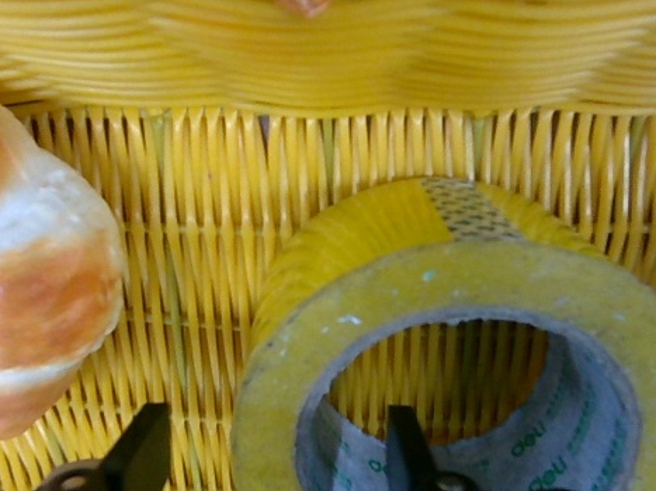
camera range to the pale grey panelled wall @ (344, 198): Not found
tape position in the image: (475, 365)
